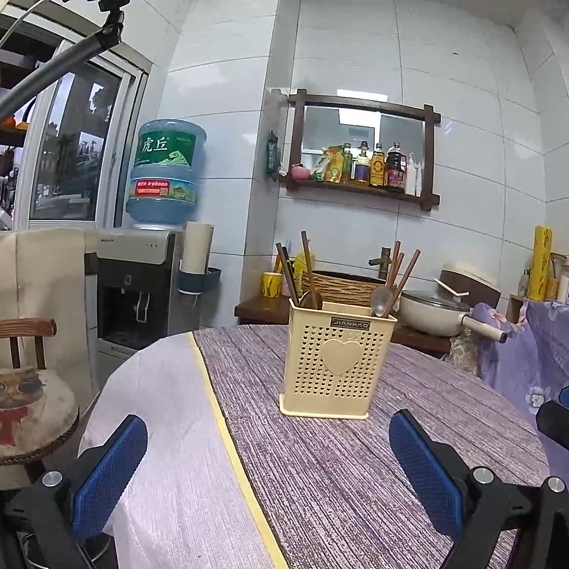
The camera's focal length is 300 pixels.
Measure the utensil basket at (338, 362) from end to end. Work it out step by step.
Physical span ≈ 16.6 cm
Endpoints: (331, 418), (343, 304)
Span in pixels = √((343 - 331)² + (418 - 304)²) = 115 px
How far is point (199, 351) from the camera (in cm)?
58.7
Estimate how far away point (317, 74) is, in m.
1.144
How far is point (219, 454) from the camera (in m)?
0.308
